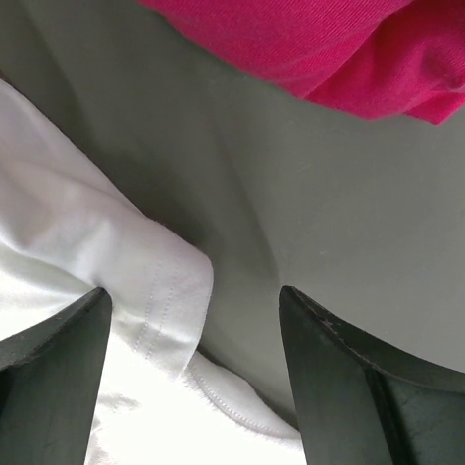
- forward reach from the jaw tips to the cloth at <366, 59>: 16 millimetres
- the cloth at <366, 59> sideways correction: 44 millimetres right
